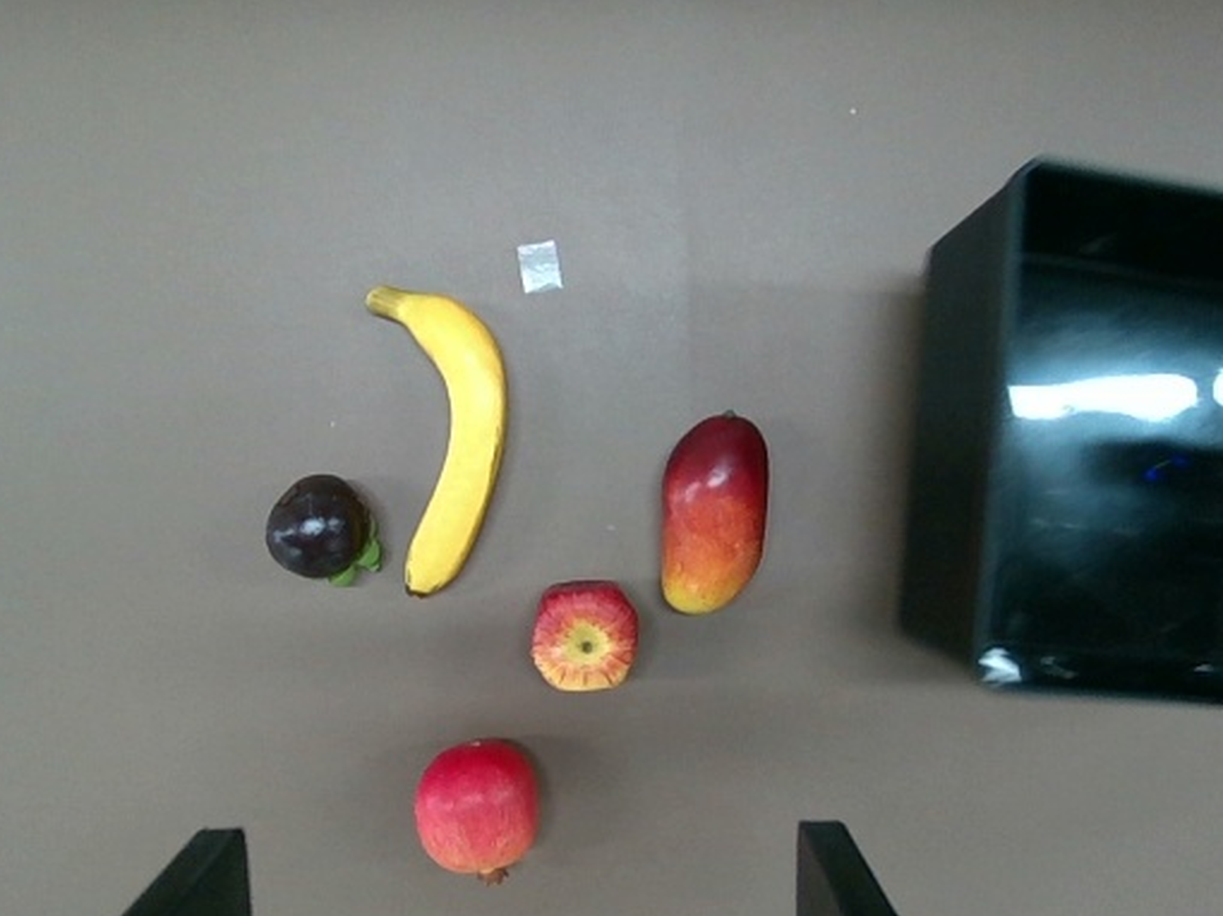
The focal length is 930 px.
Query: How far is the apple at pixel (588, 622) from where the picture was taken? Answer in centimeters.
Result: 54.3 cm.
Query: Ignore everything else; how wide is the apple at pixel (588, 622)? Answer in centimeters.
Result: 6.1 cm.
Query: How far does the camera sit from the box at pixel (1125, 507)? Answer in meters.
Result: 0.583 m.
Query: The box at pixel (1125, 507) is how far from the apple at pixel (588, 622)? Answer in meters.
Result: 0.348 m.
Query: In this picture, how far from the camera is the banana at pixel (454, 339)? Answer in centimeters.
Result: 55.4 cm.
